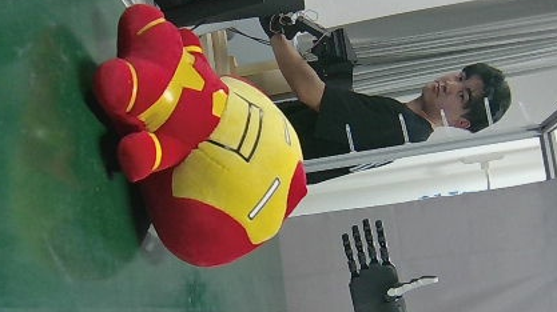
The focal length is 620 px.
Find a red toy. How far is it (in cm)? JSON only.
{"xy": [209, 148], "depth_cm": 42.5}
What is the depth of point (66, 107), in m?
0.341
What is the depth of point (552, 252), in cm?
164.3
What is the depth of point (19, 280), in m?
0.264
